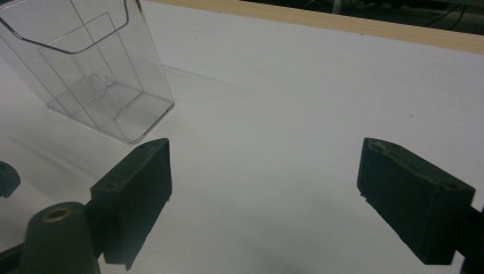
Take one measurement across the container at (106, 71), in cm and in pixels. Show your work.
Physical span ≈ 12.2 cm
Opposite edges: (17, 71), (162, 71)
Apparent span = 162 − 17 = 145 px
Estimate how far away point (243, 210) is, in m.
0.164
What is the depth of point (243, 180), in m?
0.179
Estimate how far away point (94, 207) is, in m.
0.066
